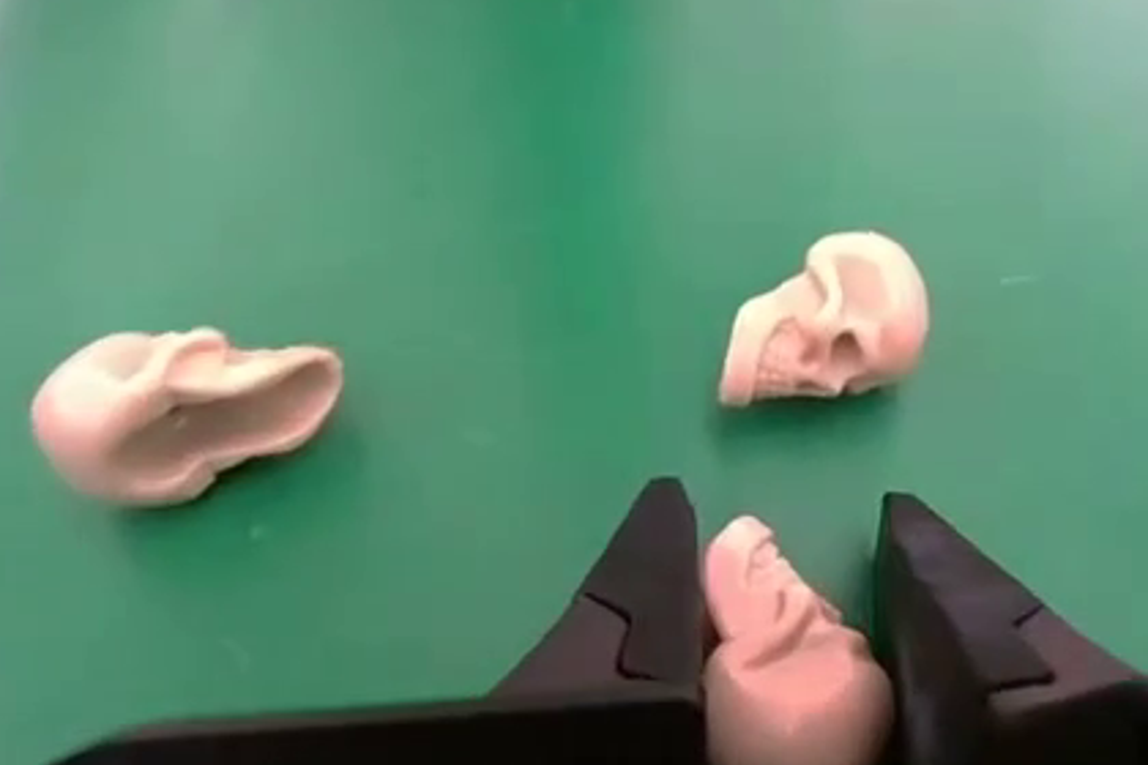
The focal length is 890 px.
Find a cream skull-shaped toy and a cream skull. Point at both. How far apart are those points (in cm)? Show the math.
Cream skull-shaped toy: pixel (162, 408), depth: about 9.6 cm
Cream skull: pixel (799, 703), depth: about 7.7 cm
Gap in the image plane: about 7.2 cm
Depth gap = 9.6 - 7.7 = 1.9 cm
Total distance = sqrt(gap in the image plane^2 + depth gap^2) = sqrt(7.2^2 + 1.9^2) = 7.4 cm
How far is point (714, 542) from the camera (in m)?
0.09
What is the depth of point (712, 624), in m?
0.08
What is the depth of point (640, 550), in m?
0.09
